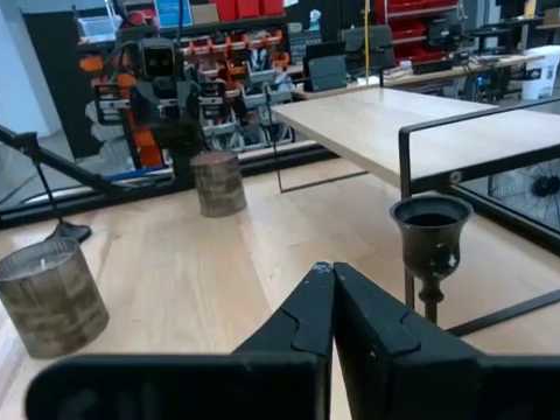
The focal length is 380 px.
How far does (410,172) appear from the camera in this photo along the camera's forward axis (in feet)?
0.810

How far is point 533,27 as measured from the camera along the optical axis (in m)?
4.667

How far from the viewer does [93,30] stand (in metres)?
2.587

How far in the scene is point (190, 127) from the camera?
27.44 inches

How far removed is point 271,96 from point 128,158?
1.265 metres

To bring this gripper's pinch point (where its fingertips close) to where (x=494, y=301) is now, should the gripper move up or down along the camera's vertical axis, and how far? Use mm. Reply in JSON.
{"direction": "down", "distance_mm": 66}

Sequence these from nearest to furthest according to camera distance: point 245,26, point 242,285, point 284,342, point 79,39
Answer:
1. point 284,342
2. point 242,285
3. point 245,26
4. point 79,39

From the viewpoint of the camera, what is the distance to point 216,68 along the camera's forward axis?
227.8 cm

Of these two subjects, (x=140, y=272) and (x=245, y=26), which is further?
(x=245, y=26)

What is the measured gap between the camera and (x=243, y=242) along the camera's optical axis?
0.517m

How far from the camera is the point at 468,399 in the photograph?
0.034 meters

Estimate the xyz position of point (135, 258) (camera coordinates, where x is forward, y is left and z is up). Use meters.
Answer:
(0.520, 0.197, -0.066)

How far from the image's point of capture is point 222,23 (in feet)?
7.029

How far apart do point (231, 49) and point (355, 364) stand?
237.4cm

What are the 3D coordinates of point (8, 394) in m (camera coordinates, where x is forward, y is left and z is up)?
(0.325, 0.232, -0.158)

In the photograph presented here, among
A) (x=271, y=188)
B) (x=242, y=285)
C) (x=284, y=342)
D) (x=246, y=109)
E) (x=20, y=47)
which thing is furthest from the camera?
(x=20, y=47)

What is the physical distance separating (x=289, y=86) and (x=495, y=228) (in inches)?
80.62

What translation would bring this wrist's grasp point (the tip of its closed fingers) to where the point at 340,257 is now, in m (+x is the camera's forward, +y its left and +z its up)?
(0.338, -0.058, -0.038)

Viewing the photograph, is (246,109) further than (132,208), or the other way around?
(246,109)

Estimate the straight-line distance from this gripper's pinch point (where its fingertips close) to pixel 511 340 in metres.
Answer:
0.268

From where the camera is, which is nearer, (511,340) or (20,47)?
(511,340)

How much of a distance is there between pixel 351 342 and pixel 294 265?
1.214 ft

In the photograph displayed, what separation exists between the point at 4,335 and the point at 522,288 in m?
0.529

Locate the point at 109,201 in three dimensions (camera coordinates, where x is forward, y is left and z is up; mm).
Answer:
(721, 324, 17)

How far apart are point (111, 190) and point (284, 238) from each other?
1.286 ft

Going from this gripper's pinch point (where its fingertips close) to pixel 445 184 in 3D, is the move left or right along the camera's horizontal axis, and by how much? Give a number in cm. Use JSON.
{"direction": "right", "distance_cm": 10.0}

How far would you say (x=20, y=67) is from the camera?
3.946 metres
